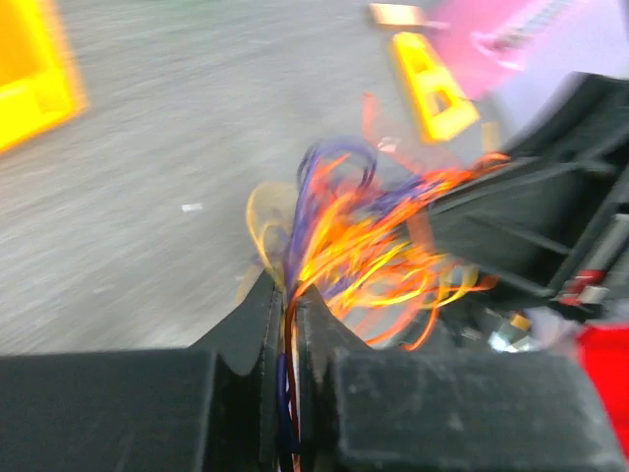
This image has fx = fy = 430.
larger camera distance the surface at (521, 101) or the surface at (165, 309): The surface at (521, 101).
the surface at (195, 247)-the surface at (307, 288) closer to camera: The surface at (307, 288).
Euclidean distance the surface at (103, 298) to the surface at (188, 281): 53 mm.
estimated depth of the surface at (188, 281): 279 mm.
distance from camera to the surface at (626, 114): 189 mm.
depth of the surface at (103, 298): 246 mm.
estimated 3D distance, the surface at (165, 309) to the surface at (307, 288): 170 mm.
